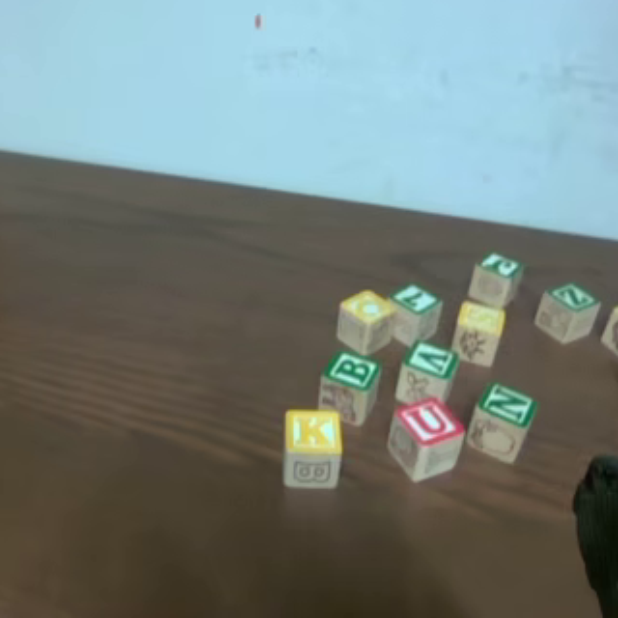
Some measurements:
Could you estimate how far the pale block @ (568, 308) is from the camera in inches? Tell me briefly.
Maybe 17.7in.

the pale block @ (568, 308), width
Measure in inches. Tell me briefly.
1.7in

